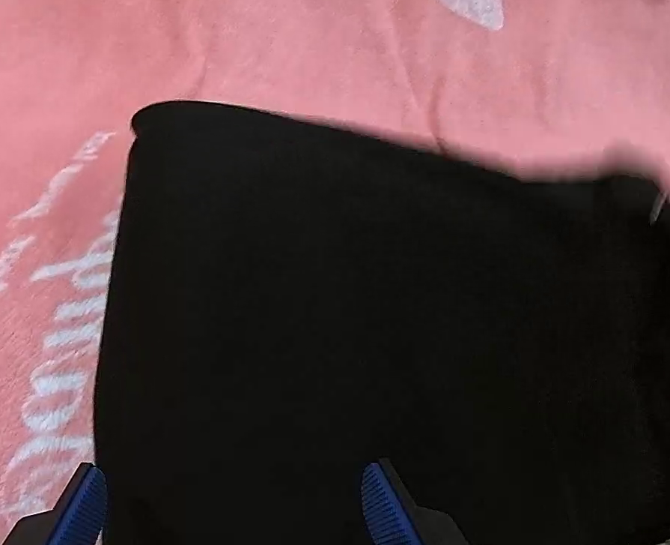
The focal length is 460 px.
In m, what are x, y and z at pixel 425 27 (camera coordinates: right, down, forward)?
(0.118, -0.288, 0.486)

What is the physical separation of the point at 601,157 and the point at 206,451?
52.5 centimetres

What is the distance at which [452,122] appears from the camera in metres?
0.449

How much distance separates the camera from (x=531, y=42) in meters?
0.515

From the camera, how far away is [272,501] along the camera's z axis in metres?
0.139

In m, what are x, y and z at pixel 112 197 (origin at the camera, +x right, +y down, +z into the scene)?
(-0.121, -0.046, 0.237)

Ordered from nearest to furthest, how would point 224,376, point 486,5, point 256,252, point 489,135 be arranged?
point 224,376 → point 256,252 → point 489,135 → point 486,5

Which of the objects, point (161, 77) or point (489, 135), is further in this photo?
point (489, 135)

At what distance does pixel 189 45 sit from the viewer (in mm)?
386

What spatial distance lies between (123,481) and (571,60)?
26.38 inches

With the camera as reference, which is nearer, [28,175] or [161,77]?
[28,175]

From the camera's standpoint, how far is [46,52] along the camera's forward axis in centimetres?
34.9

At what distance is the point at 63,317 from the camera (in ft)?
0.602

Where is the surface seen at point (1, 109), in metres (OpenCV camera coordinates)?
(-0.261, -0.151, 0.294)

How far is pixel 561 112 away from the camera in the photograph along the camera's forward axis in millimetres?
497

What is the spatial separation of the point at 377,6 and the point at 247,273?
431mm

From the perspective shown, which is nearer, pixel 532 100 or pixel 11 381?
pixel 11 381

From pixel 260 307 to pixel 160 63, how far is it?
11.91 inches

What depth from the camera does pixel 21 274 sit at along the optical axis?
0.628 ft

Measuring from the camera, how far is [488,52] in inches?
19.82

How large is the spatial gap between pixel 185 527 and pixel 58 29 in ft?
1.519

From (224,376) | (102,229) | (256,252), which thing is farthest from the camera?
(102,229)

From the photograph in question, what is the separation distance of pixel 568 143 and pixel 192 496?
1.677ft
